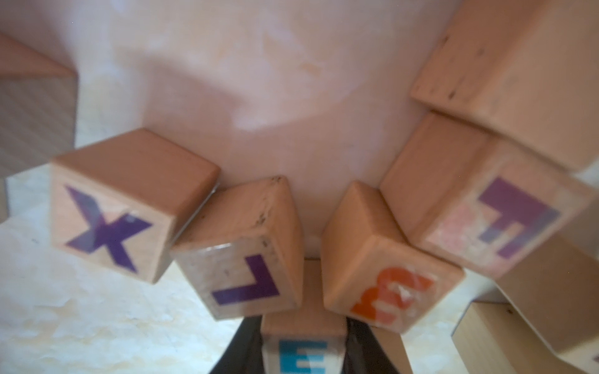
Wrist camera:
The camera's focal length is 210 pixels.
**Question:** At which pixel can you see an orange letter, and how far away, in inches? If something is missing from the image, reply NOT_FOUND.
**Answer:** <385, 282>, 2.3 inches

